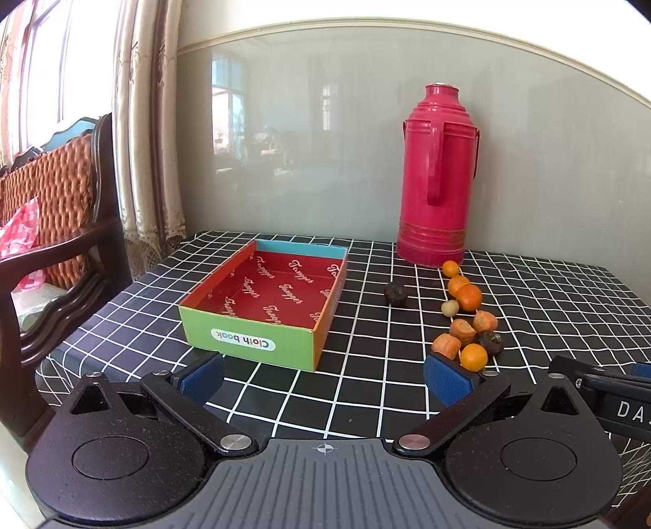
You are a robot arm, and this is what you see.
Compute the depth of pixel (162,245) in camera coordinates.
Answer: 0.709m
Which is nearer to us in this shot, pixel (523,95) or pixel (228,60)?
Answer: pixel (523,95)
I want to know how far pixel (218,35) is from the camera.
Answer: 0.562m
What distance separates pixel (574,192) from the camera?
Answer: 0.546m
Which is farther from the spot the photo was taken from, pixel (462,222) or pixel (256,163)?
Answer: pixel (256,163)
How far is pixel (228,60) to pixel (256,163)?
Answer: 0.300m
